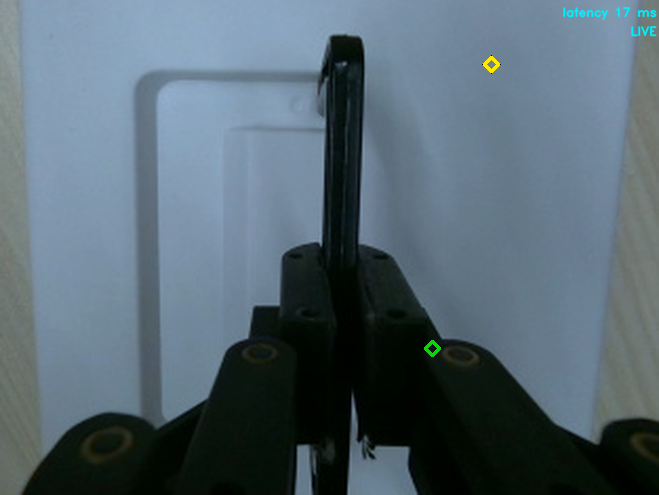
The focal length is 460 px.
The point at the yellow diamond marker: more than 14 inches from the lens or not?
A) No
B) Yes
A
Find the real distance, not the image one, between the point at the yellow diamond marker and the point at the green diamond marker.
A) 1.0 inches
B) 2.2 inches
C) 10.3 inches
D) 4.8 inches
D
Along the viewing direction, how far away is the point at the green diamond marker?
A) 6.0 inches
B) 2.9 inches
B
